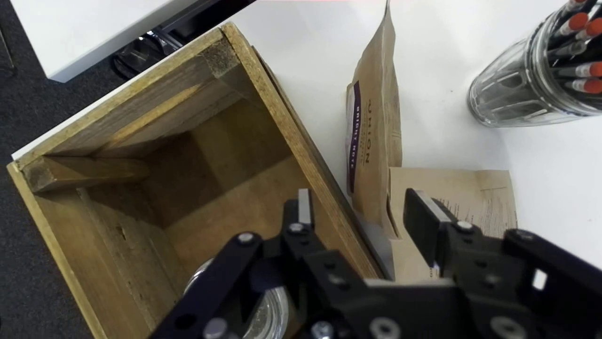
Seen from the camera, point <123, 320> lies at a depth of 27.4 centimetres.
In camera coordinates, point <419, 20> has a depth of 34.8 centimetres.
Point <121, 169> sits deeper in the scene than point <558, 83>, by 14.1 centimetres.
